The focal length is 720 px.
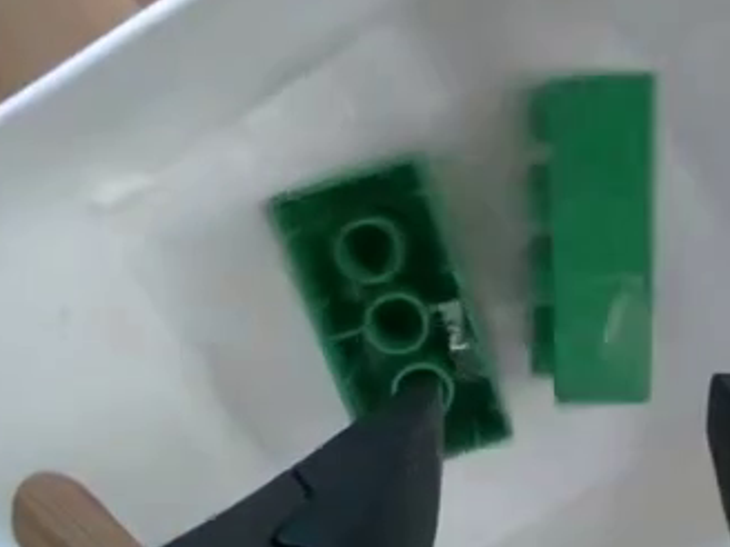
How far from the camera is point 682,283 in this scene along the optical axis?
167 millimetres

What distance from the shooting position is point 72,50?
0.563 feet

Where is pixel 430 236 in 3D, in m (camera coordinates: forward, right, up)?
(0.155, 0.014, 0.008)

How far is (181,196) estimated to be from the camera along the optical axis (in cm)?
17.7

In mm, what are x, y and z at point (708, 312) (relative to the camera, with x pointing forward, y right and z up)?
(168, 86, -10)

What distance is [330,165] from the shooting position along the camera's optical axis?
17.1 cm

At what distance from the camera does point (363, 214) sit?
0.153m

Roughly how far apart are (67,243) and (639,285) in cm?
12.9

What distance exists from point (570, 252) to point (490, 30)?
5.3cm

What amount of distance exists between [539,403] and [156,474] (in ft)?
0.323

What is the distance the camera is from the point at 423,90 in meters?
0.162

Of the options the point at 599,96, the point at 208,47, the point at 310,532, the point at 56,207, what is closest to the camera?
the point at 310,532

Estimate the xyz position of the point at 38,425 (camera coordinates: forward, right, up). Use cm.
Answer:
(14.8, -5.9, -2.8)

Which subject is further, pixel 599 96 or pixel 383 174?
pixel 383 174

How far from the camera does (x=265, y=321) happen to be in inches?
7.21

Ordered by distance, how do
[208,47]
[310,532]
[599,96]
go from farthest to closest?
[599,96], [208,47], [310,532]

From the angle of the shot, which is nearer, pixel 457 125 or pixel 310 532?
pixel 310 532

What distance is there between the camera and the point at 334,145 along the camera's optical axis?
16.9 cm

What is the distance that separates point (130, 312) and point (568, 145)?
4.34 inches

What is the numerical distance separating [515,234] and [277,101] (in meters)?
0.062

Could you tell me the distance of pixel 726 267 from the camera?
0.540ft

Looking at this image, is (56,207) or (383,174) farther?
(56,207)

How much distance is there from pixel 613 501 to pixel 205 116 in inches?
5.56
